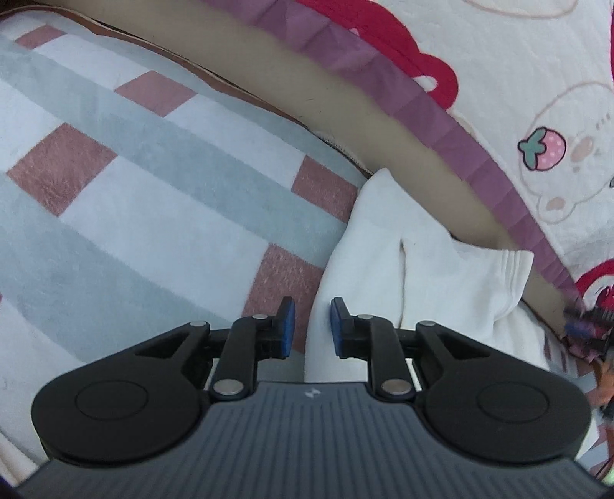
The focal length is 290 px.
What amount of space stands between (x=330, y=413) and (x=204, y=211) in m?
0.170

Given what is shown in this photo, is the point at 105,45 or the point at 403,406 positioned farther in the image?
the point at 105,45

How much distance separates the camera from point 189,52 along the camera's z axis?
26.7 centimetres

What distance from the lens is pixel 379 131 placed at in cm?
30.4

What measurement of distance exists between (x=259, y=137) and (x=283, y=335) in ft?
0.726

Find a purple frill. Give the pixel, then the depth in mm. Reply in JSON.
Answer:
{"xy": [422, 104], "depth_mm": 268}

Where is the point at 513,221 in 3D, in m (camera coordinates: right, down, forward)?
(0.291, -0.020, 0.339)

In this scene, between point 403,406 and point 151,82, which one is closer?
point 403,406

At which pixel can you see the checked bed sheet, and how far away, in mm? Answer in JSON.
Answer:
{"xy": [154, 200], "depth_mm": 172}

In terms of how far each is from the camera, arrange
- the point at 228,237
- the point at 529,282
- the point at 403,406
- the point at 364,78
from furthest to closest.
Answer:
the point at 529,282 > the point at 364,78 > the point at 228,237 > the point at 403,406

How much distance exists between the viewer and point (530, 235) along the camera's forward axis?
13.61 inches

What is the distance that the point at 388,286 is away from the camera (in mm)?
221

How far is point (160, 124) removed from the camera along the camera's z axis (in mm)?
208

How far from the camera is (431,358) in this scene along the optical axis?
7.2 cm

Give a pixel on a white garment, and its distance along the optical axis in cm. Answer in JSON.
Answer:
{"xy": [415, 269], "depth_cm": 24.7}

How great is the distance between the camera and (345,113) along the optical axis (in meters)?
0.298

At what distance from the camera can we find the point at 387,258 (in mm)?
235

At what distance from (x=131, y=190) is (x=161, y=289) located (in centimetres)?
7.4

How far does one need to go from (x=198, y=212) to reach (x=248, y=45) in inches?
8.05

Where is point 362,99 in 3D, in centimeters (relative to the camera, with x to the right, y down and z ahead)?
(5.4, -14.7, 28.2)

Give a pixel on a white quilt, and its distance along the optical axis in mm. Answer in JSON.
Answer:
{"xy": [518, 77], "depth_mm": 211}
